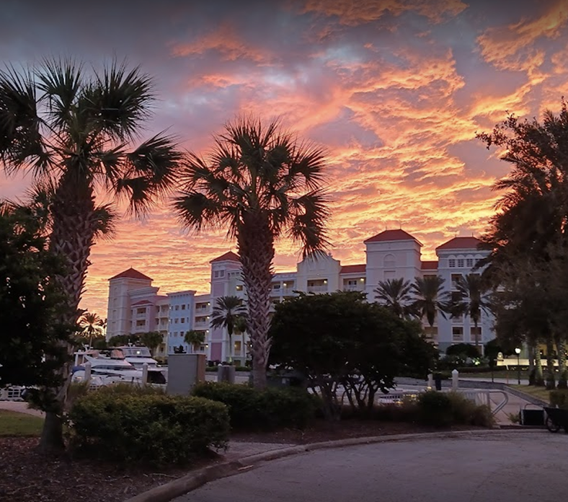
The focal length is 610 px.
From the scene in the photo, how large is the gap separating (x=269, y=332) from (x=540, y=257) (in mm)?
17348

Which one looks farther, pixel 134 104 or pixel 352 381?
pixel 352 381

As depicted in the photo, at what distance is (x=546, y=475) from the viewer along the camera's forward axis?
979cm

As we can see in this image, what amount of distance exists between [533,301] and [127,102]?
57.8 feet

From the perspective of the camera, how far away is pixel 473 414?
16.8 meters

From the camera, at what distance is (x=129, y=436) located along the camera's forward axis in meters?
8.62

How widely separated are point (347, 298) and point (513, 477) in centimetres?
717

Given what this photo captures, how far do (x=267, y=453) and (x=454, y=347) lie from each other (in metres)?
68.4

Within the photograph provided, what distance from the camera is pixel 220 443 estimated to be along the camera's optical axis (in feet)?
32.9

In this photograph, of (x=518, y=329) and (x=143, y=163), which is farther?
(x=518, y=329)

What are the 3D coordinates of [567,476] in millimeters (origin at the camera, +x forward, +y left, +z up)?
(9711, -4535, -3601)

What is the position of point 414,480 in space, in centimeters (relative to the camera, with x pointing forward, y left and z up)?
(923, -198, -349)

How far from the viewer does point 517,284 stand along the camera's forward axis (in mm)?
24375

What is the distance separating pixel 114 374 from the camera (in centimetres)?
3412

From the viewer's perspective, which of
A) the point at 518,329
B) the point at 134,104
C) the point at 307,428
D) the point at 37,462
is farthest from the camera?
the point at 518,329

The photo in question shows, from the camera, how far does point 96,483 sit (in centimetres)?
774

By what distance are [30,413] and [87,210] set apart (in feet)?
33.8

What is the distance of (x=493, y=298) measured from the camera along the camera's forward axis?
27453 mm

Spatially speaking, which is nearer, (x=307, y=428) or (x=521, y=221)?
(x=307, y=428)

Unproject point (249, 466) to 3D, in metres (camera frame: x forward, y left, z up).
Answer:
(10.20, 0.58, -3.61)

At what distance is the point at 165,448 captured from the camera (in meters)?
8.87

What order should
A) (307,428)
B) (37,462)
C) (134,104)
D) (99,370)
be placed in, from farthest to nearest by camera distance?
(99,370) > (307,428) > (134,104) > (37,462)

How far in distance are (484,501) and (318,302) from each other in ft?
27.4
